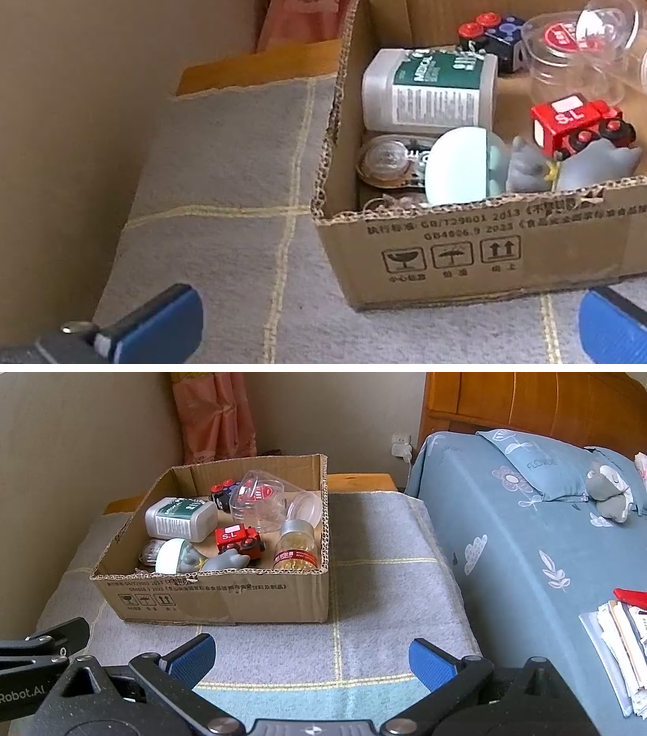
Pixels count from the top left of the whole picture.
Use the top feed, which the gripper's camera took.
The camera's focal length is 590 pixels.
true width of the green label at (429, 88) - 5.6 cm.
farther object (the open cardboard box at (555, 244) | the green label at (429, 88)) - The green label.
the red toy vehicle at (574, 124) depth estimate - 33.8 cm.
